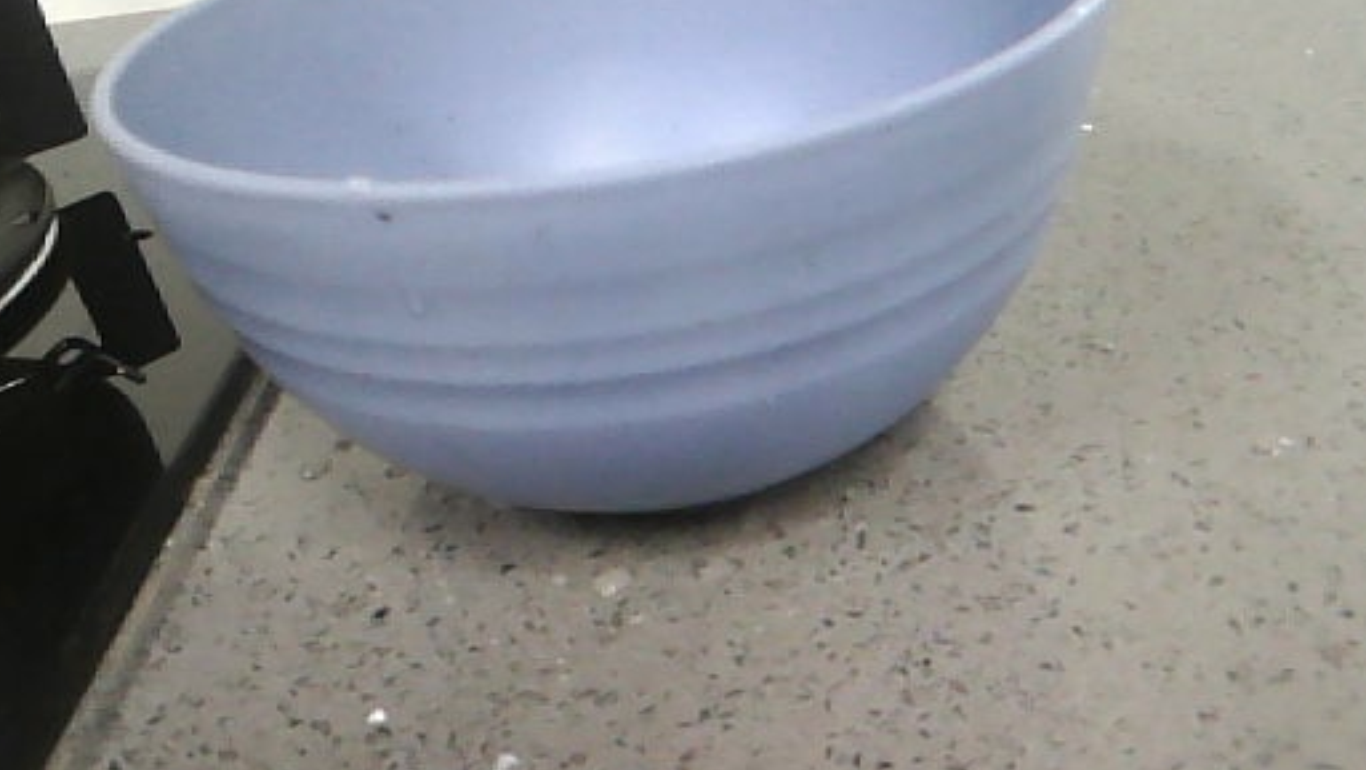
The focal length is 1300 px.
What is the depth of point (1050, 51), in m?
0.15
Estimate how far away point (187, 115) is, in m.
0.21
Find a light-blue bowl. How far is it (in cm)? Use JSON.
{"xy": [603, 217], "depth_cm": 13.5}
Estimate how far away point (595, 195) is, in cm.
13.3
